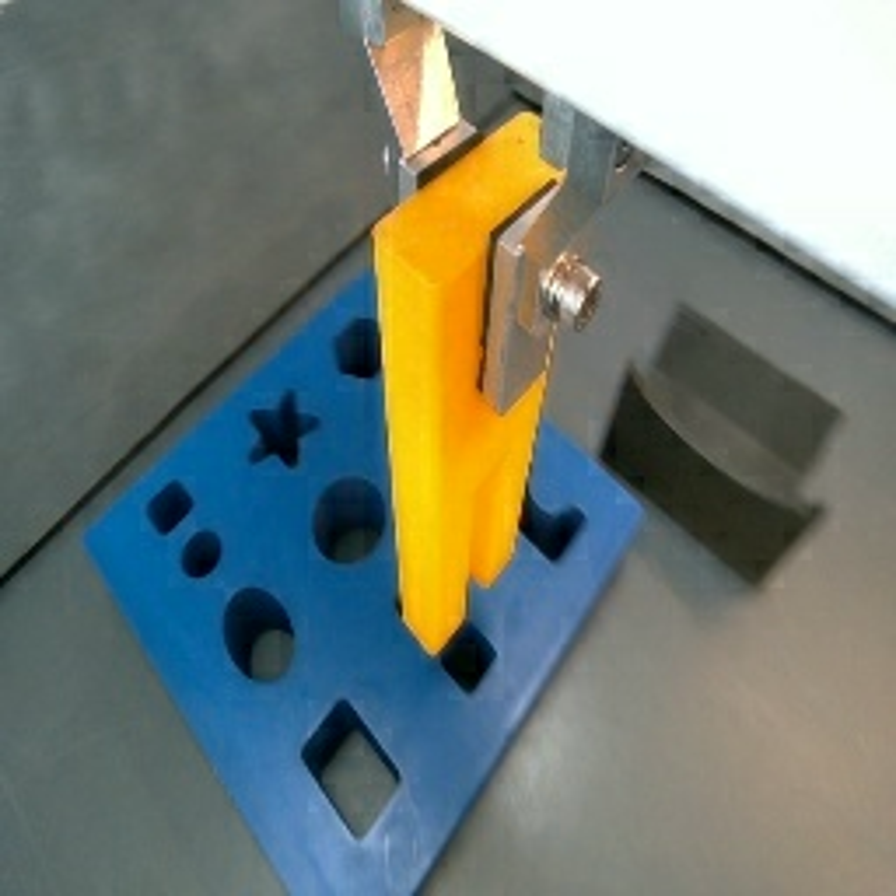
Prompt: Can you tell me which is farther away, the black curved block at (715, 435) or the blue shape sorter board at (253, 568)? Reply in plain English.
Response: The more distant is the black curved block.

